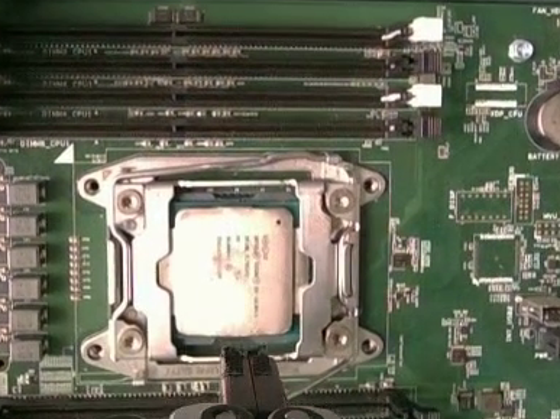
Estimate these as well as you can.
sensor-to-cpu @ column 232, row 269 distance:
8 inches
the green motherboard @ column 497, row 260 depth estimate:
8 inches
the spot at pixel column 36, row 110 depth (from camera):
7 inches
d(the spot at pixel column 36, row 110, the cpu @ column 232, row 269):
3 inches
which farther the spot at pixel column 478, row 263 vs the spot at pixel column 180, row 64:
the spot at pixel column 478, row 263
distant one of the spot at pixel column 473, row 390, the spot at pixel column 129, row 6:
the spot at pixel column 473, row 390
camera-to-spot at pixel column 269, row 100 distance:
8 inches
